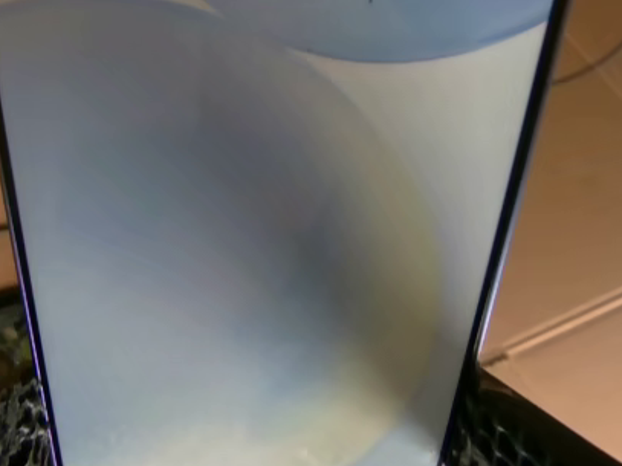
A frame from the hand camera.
1. From the jaws, how far left or right is the phone at (266, 90)?
right: 2 mm
2. How far vertically does the phone at (266, 90) sit from the gripper's forward line, in the gripper's own frame?
[A] down: 58 mm
[B] up: 58 mm
B
3. Camera-to-phone at (266, 90) range?
[A] 136 mm
[B] 66 mm
B
